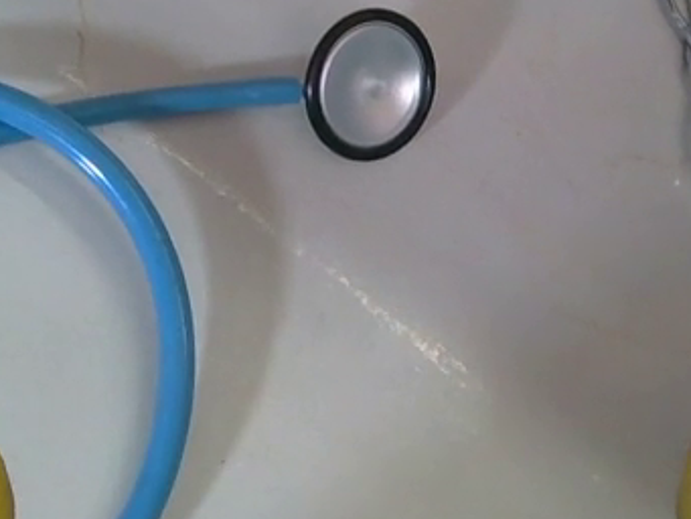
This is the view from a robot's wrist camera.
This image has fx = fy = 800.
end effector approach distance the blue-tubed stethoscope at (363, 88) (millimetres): 156
